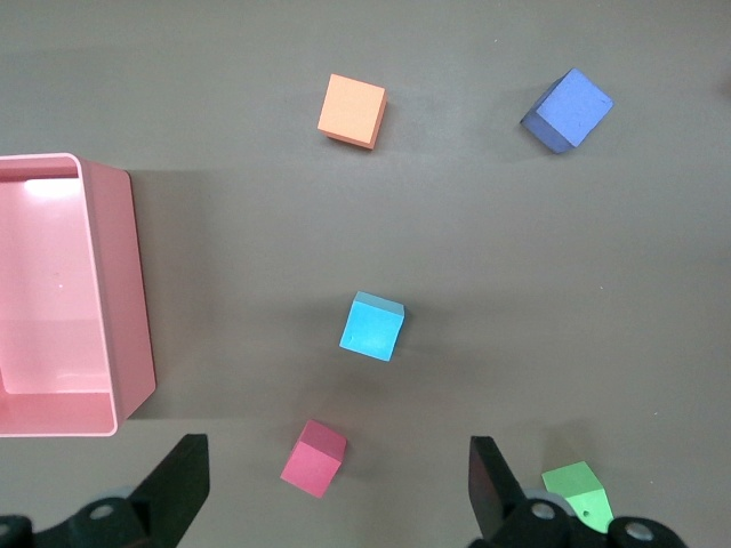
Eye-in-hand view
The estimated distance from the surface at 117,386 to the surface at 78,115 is 34.4 cm.
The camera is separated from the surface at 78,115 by 55.6 cm.
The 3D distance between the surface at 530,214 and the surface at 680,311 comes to 22.6 cm.
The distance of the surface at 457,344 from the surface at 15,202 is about 60.0 cm.
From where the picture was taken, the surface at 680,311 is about 54.8 cm away.
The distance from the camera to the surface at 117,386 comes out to 51.0 cm.
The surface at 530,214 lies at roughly 54.2 cm from the camera.
